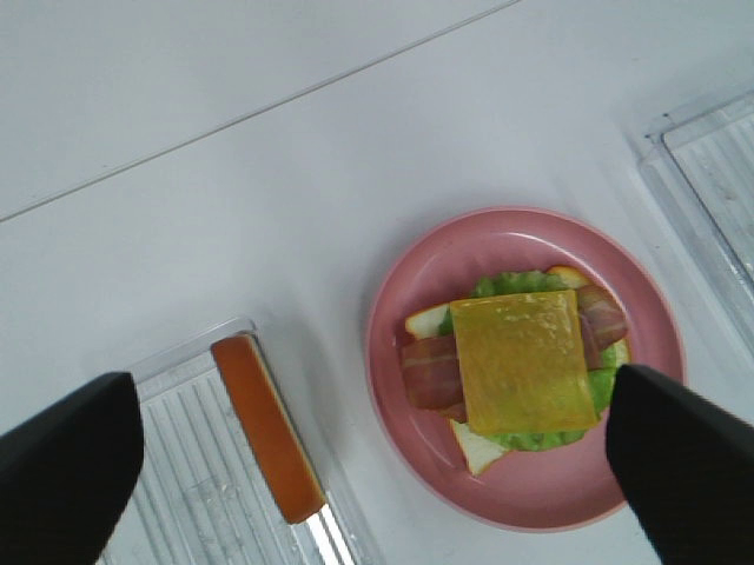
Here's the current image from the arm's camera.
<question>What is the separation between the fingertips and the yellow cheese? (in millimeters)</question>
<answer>273</answer>
